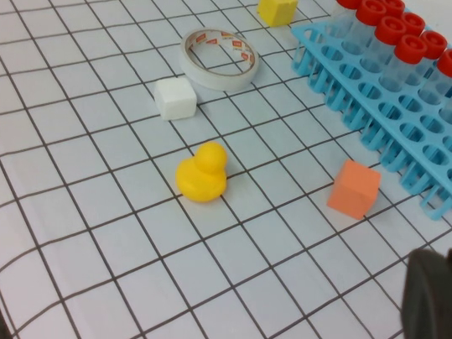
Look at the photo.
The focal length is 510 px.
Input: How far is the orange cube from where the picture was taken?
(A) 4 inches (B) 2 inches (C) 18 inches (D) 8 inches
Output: (C)
